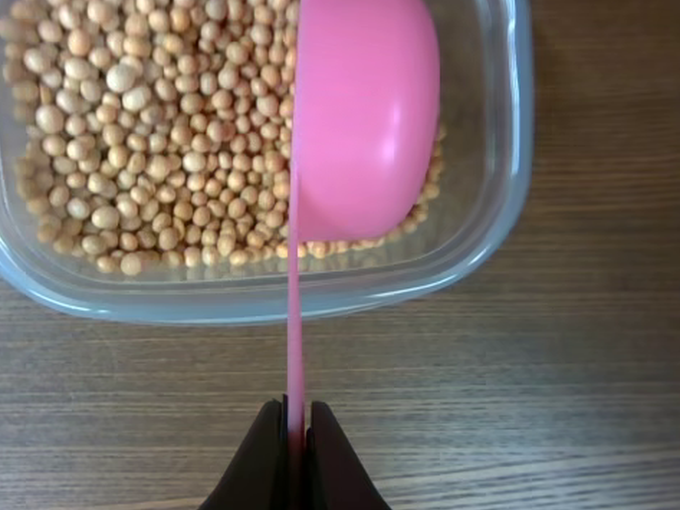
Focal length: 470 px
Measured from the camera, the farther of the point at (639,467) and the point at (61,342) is the point at (639,467).
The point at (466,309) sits 22.1 cm from the camera.
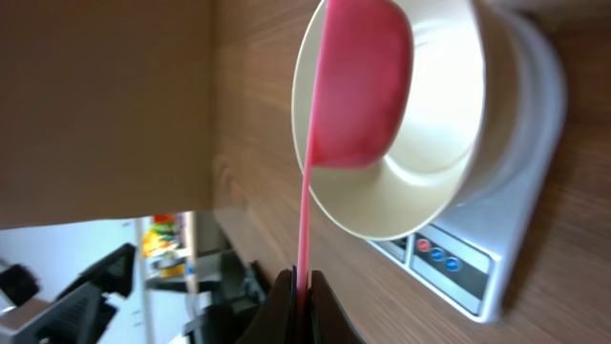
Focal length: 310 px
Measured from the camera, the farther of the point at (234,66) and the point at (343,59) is the point at (234,66).
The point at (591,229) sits 17.7 cm from the camera.
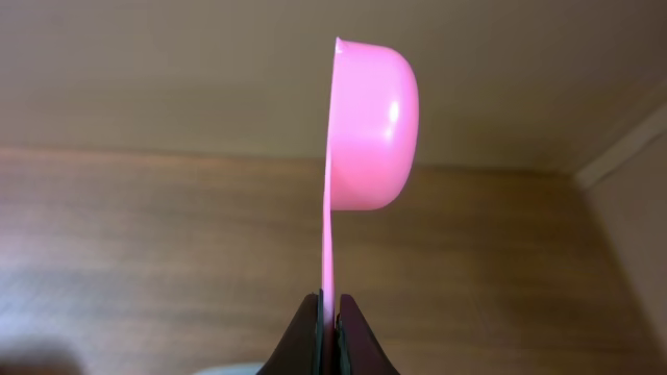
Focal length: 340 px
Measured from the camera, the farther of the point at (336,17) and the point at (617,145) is the point at (617,145).
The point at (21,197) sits 43.3 cm from the camera.
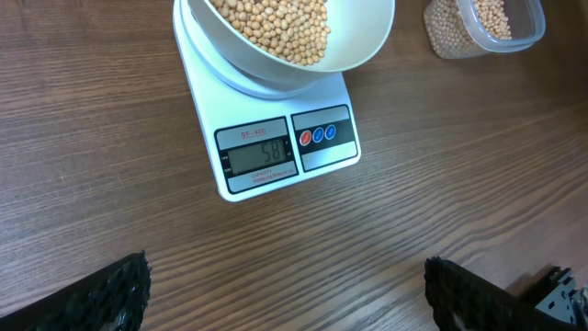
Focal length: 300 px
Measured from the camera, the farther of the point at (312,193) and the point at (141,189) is the point at (312,193).
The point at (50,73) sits 21.9 cm from the camera.
